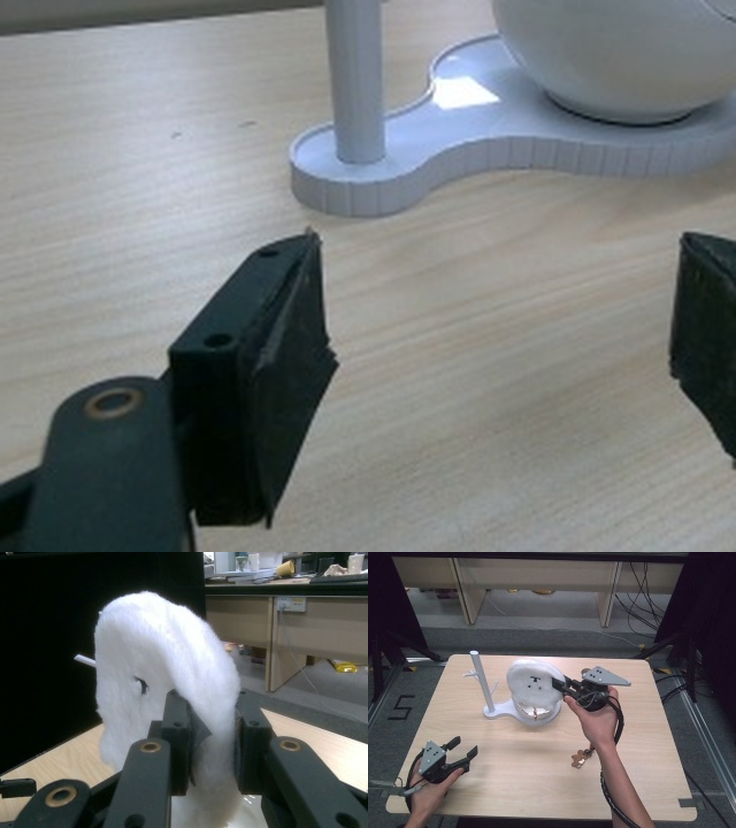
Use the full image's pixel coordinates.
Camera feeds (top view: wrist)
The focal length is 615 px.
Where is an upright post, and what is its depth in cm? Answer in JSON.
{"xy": [352, 32], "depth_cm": 21.4}
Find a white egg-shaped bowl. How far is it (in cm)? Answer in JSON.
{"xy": [632, 21], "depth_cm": 23.0}
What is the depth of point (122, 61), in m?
0.368
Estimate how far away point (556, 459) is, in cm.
14.5
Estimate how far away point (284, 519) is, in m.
0.129
